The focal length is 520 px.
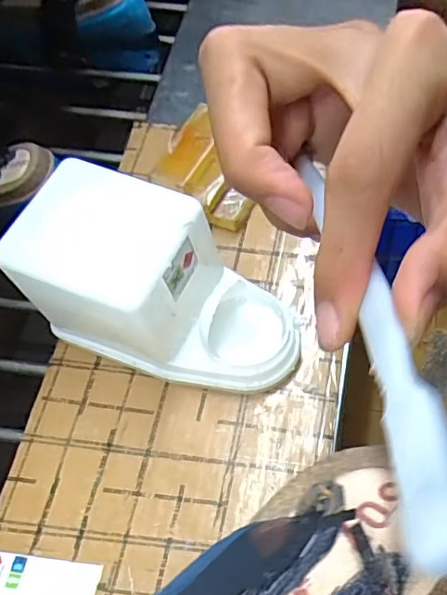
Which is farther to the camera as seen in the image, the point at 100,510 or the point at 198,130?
the point at 198,130

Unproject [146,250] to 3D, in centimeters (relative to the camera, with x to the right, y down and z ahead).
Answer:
(-4.6, -2.5, 37.3)

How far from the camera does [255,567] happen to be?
9.8 centimetres

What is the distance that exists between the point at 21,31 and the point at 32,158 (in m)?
0.24

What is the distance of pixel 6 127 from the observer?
81.8cm

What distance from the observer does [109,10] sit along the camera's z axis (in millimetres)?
676

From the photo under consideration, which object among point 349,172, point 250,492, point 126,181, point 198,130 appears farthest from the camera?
point 198,130

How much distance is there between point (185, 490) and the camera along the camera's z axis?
0.37 metres

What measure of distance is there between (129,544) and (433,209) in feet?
1.03

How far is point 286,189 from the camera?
15.1 cm

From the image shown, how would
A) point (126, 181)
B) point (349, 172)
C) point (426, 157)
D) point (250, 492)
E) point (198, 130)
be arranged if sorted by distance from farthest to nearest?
1. point (198, 130)
2. point (126, 181)
3. point (250, 492)
4. point (426, 157)
5. point (349, 172)

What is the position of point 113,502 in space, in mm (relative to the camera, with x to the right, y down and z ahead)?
(-79, 153, 378)

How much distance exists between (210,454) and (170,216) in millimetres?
171

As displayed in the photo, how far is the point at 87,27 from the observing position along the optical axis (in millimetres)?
680

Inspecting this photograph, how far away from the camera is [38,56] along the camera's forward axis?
28.79 inches

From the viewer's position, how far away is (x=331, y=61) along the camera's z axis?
0.524ft

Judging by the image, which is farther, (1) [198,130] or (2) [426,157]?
(1) [198,130]

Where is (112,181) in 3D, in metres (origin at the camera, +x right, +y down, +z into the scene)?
(-0.070, -0.072, 0.407)

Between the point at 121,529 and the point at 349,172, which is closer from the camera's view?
the point at 349,172

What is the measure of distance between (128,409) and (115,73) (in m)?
0.46

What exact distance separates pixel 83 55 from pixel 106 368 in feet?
1.41

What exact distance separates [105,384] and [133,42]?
43.5 centimetres

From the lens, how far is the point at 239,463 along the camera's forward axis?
0.38 m
